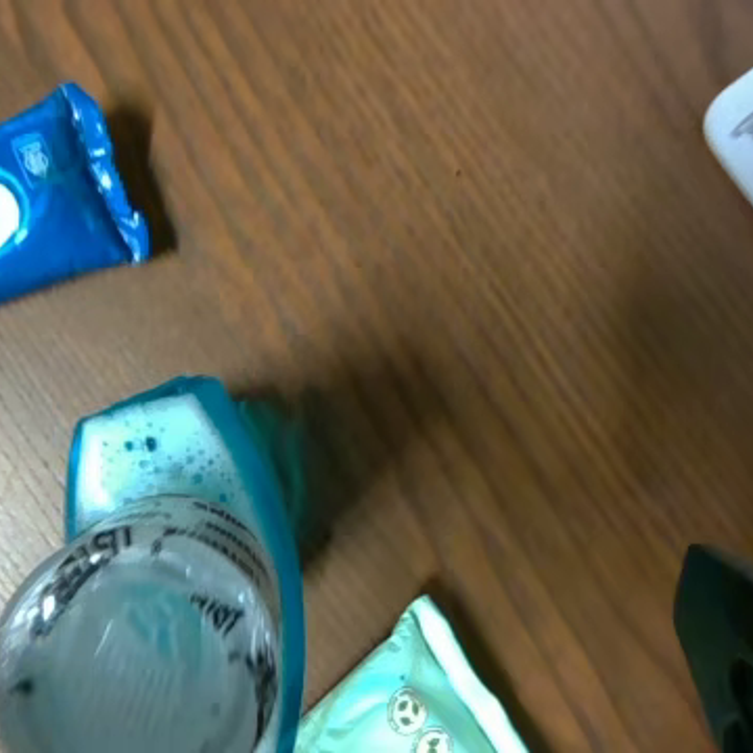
- Distance of the pale tissue pack at (411, 703) from the gripper fingertips?
- 5.8 inches.
- Distance of the packet at (7, 216) from the gripper fingertips?
- 7.0 inches.
